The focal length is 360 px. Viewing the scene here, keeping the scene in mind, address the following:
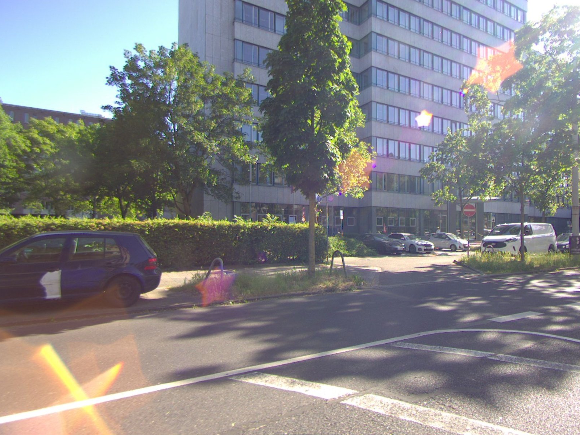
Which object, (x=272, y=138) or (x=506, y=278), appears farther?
(x=506, y=278)

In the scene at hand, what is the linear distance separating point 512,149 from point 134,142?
2022 centimetres

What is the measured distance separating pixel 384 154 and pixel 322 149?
3284cm

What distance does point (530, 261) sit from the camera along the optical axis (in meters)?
14.5

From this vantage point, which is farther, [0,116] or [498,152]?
[0,116]

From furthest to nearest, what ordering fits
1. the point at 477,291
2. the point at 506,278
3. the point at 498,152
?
the point at 498,152 → the point at 506,278 → the point at 477,291

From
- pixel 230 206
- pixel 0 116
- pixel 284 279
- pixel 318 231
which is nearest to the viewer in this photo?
pixel 284 279

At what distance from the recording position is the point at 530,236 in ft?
61.1

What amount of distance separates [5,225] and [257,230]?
24.7ft

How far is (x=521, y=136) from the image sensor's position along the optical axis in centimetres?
1627

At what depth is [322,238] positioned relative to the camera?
1511 centimetres

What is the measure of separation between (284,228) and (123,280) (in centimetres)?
774

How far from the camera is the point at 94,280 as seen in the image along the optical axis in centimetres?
688

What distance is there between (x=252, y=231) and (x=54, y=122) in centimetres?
4748

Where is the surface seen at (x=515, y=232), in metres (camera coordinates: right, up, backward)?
(11.66, -0.77, -18.05)

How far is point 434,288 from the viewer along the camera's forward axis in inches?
343

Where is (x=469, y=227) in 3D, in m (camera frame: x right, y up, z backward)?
(24.25, -1.33, -47.27)

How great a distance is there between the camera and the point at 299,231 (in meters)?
14.6

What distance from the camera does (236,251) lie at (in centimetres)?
1354

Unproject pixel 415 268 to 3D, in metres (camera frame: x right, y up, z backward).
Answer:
(4.74, -1.85, -13.30)

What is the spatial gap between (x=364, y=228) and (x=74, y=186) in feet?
103

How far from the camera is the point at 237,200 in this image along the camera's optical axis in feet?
113

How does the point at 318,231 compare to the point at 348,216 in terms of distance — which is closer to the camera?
the point at 318,231
